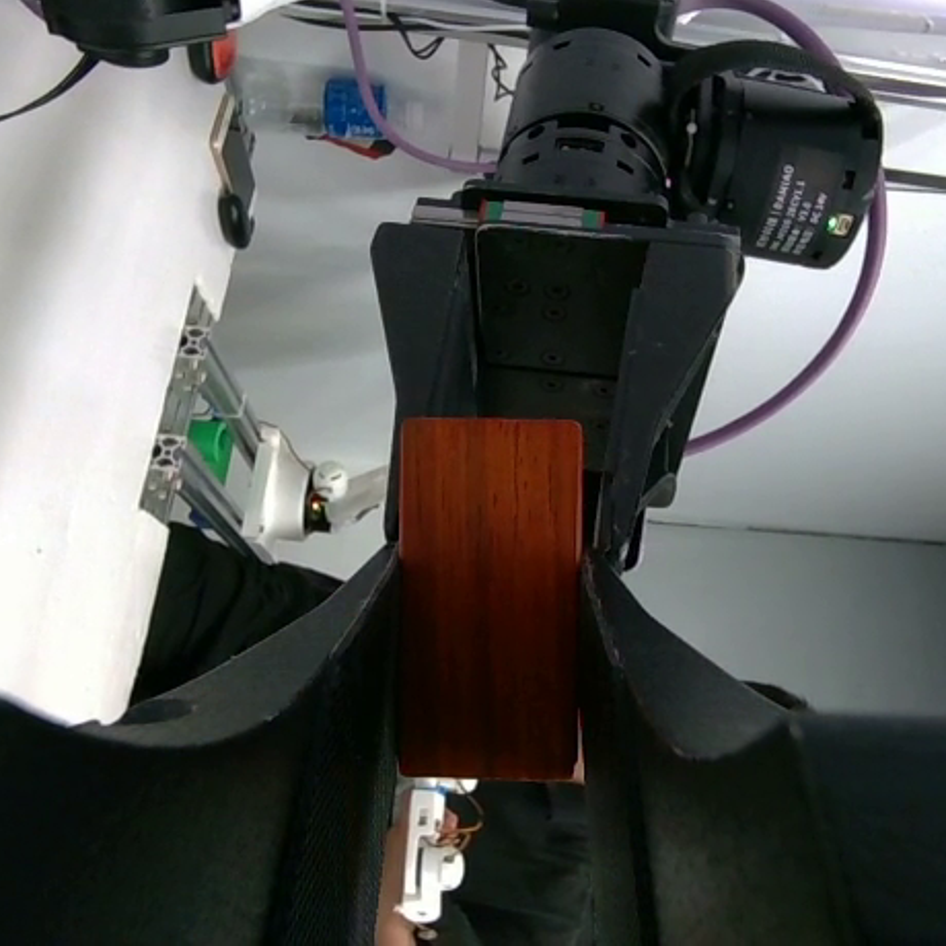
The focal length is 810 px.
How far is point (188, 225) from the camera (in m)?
0.777
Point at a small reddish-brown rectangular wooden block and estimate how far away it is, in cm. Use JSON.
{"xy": [488, 484], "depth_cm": 12.6}
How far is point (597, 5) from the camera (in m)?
0.275
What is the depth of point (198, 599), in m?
0.960
